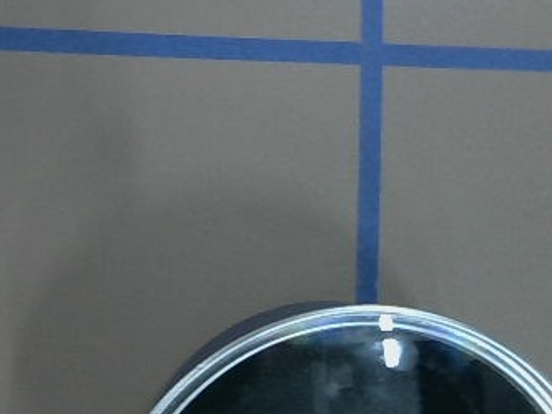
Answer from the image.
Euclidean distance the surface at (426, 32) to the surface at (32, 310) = 21.1cm
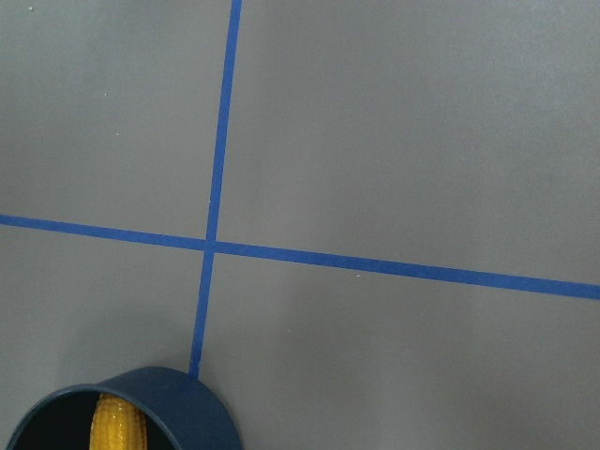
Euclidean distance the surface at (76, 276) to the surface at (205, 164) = 17.2cm
